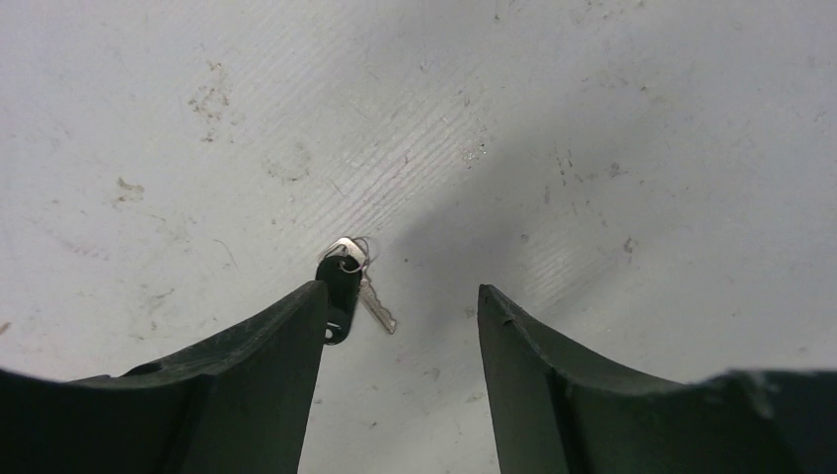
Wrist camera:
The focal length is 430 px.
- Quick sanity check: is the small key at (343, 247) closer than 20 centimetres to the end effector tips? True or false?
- True
